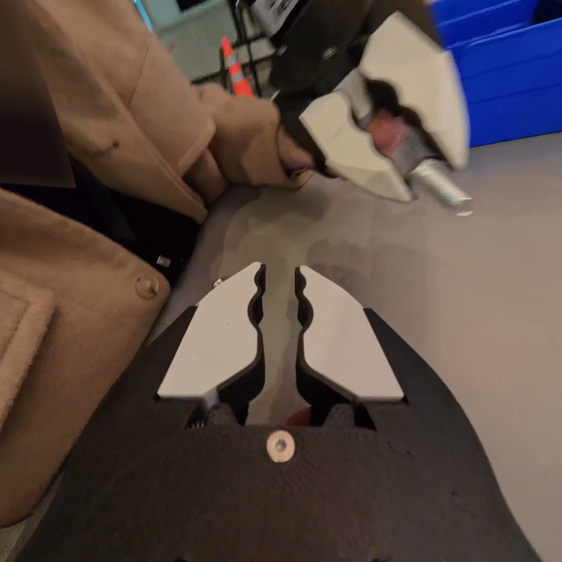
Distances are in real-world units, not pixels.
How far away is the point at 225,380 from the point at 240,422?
130 mm

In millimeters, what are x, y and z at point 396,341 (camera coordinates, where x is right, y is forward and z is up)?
(39, 80, -21)

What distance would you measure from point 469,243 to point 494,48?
16.8 cm

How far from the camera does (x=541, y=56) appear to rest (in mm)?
204

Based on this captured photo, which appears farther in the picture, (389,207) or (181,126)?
(389,207)

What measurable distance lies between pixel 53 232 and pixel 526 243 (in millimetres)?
355

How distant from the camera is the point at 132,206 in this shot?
0.222m

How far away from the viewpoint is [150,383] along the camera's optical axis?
0.066 metres

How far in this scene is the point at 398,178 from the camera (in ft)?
0.411

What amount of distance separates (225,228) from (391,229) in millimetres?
207

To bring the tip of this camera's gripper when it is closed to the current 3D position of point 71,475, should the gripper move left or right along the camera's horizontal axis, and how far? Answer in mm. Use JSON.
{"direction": "left", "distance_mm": 44}

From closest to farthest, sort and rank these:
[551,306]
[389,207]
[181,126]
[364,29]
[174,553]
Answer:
1. [174,553]
2. [364,29]
3. [551,306]
4. [181,126]
5. [389,207]

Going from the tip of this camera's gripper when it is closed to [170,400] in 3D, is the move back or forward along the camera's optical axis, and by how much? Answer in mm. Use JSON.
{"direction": "back", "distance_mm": 82}

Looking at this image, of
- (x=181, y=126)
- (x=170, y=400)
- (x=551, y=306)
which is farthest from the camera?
(x=181, y=126)

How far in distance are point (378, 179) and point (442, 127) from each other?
0.034 m

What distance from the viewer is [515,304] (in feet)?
0.561

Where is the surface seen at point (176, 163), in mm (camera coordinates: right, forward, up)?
(-103, 233, 116)

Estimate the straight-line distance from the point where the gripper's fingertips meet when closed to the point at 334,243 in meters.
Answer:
0.127

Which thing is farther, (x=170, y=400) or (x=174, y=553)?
(x=170, y=400)

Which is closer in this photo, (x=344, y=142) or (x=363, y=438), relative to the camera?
(x=363, y=438)

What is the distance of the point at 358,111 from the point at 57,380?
0.273 meters

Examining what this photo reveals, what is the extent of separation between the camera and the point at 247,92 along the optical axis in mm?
2286

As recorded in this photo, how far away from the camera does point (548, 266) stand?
180mm

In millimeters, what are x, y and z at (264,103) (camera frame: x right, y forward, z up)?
(-18, 264, 199)

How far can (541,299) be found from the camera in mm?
168

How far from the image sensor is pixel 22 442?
14.4 cm

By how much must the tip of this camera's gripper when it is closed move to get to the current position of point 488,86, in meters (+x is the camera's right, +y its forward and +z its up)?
(0.198, 0.081, 0.179)
